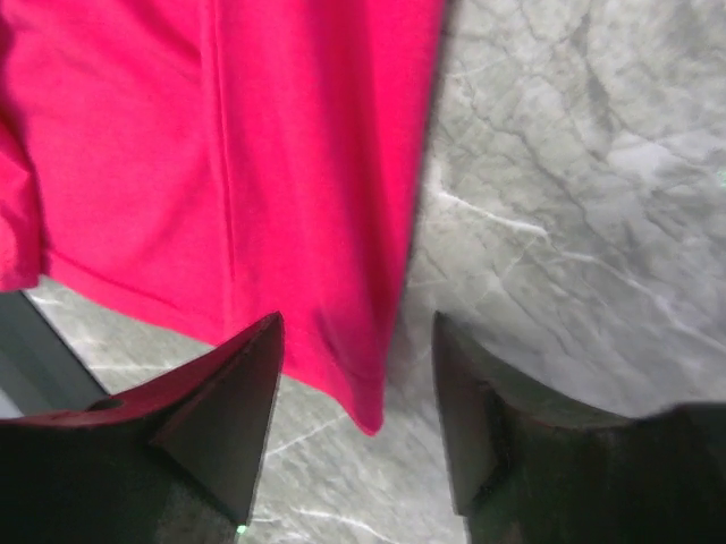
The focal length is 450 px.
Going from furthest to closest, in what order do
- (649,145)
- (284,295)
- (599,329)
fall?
1. (284,295)
2. (599,329)
3. (649,145)

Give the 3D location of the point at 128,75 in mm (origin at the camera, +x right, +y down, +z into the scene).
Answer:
(-87, -70, 158)

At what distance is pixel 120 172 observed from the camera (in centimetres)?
18.2

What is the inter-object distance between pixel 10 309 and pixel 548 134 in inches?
12.67

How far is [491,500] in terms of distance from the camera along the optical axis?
0.077 m

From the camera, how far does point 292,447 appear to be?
0.698 ft

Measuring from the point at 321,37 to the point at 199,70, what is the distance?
5.0 cm

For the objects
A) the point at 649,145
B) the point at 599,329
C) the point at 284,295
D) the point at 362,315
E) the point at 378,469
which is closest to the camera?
the point at 649,145

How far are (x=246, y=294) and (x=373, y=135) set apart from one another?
85 mm

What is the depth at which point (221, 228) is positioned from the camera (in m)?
0.167

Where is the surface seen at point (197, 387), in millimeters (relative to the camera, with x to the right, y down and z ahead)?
(-34, 23, 85)

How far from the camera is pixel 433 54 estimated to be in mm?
115

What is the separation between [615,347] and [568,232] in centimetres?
3.8

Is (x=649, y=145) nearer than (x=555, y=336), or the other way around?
(x=649, y=145)

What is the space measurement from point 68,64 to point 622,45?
0.187 m

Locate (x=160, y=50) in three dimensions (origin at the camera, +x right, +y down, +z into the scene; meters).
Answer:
(-0.071, -0.073, 0.147)

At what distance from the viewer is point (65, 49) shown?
0.163m

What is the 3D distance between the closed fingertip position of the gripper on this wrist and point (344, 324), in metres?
0.005

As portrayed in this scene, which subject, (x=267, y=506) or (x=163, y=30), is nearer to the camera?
(x=163, y=30)

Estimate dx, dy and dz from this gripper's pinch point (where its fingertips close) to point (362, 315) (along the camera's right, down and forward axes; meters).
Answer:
(0.002, -0.003, -0.001)

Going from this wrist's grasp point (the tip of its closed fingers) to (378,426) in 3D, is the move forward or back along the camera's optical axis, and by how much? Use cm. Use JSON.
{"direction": "forward", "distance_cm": 2.2}

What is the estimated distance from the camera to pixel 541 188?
0.392 feet

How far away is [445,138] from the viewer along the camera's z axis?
4.91 inches

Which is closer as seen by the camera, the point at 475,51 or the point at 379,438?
the point at 475,51

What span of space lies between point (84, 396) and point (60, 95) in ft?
0.635

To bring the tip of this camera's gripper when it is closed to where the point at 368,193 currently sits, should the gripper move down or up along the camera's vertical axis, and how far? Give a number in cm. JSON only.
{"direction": "up", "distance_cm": 4.2}

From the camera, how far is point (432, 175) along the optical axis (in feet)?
0.427
